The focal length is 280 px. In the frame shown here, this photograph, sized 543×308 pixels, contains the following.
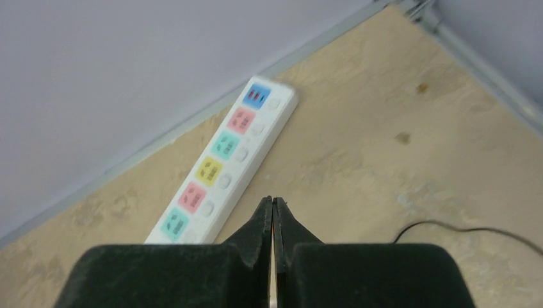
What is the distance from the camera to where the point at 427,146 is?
0.331m

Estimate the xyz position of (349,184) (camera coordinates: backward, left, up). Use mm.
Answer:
(-345, -90, -33)

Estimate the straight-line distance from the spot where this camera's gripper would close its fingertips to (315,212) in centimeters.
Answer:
20.9

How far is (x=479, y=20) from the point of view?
35.2 cm

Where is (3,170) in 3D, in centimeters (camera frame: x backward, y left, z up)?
(-41.5, 41.3, -1.9)

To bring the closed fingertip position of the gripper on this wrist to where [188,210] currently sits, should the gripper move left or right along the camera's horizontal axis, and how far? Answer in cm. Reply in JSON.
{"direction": "left", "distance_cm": 11.6}

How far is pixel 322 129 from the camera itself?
0.383 meters

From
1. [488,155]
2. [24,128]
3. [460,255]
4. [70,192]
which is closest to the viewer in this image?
[460,255]

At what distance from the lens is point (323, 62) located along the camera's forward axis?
420 mm

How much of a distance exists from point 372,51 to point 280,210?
1.173ft

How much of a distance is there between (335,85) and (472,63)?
7.05 inches

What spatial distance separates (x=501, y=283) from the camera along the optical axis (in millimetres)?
265

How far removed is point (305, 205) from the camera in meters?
0.354

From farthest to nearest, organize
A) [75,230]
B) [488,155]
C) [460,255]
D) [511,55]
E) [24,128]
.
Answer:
[75,230]
[24,128]
[511,55]
[488,155]
[460,255]

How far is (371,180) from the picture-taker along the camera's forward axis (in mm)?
338

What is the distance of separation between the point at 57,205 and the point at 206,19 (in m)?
0.439

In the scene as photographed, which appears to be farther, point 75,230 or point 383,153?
point 75,230

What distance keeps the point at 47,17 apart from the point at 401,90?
0.413m

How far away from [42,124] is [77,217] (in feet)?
0.583

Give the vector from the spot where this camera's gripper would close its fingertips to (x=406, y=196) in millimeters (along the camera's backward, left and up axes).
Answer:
(-171, -151, -18)

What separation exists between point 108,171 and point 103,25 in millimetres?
275

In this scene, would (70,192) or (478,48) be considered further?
(70,192)

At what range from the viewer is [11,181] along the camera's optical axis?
437 millimetres

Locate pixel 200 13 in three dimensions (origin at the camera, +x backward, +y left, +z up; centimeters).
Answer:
(-34.5, 9.5, 18.0)

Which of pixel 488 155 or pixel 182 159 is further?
pixel 182 159

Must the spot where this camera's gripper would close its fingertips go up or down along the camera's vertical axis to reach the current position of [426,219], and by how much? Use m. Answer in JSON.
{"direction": "down", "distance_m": 0.041}

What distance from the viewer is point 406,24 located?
0.397 metres
